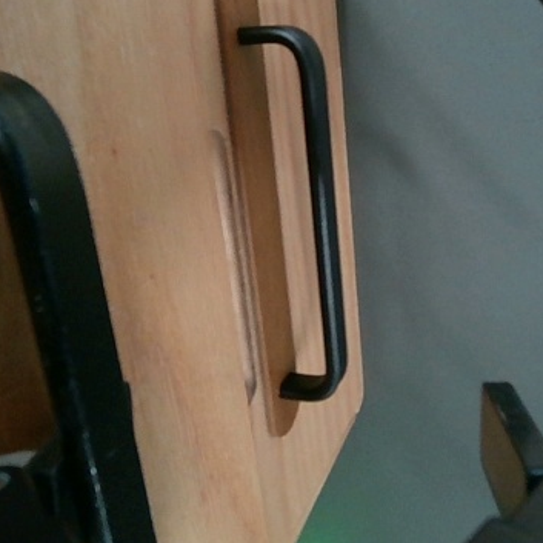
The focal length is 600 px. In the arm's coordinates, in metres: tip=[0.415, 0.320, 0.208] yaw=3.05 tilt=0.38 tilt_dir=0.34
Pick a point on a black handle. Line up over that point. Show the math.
Black handle: pixel (311, 388)
Going straight down, the gripper lands at: (451, 175)
Error right in the picture ≈ -0.039 m
Error up in the picture ≈ -0.069 m
Picture right, in the arm's axes = (cos(yaw), sin(yaw)) = (cos(3.05), sin(3.05)) = (-0.996, 0.091)
Picture up, in the arm's axes = (-sin(yaw), cos(yaw)) = (-0.091, -0.996)
Move = error right · picture right + error up · picture up = -0.039 · (-0.996, 0.091) + (-0.069) · (-0.091, -0.996) = (0.045, 0.065) m
Goal = tip + move = (0.415, 0.320) + (0.045, 0.065) = (0.460, 0.385) m
Length of the move = √(0.045² + 0.065²) = 0.079 m
Already lined up (within 0.02 m)? 0.079 ≥ 0.02, so no
